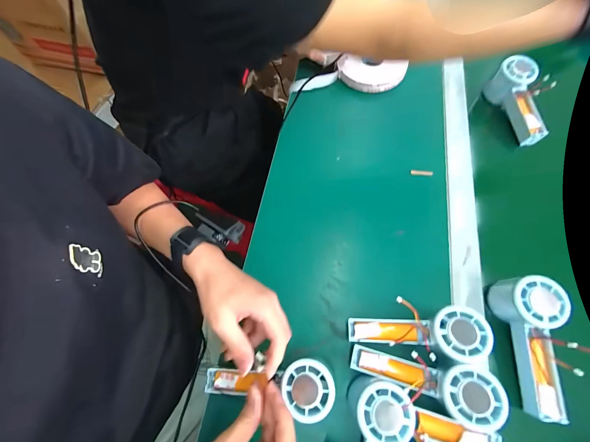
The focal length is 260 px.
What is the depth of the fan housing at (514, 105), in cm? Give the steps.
Opposite edges: (499, 66), (548, 132)
Actual size ≈ 14.5 cm
Apparent size = √((548 − 499)² + (132 − 66)²) = 82 px
Distance = focal length × actual size / apparent size = 260 × 14.5 / 82 = 46.0 cm
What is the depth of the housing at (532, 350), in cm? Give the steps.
Opposite edges: (517, 277), (567, 424)
Actual size ≈ 18.8 cm
Apparent size = √((567 − 517)² + (424 − 277)²) = 155 px
Distance = focal length × actual size / apparent size = 260 × 18.8 / 155 = 31.5 cm
